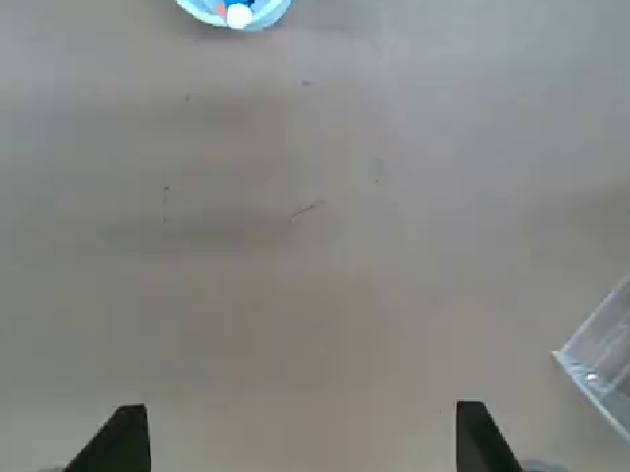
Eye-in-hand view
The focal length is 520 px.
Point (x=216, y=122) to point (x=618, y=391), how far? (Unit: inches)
18.9 inches.

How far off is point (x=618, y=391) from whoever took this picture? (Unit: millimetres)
525 millimetres.

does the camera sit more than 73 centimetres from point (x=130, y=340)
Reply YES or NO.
NO.

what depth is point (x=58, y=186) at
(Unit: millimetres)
477 millimetres.

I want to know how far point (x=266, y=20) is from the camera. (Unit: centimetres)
40.8 centimetres.

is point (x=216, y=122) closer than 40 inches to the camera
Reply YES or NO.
YES.

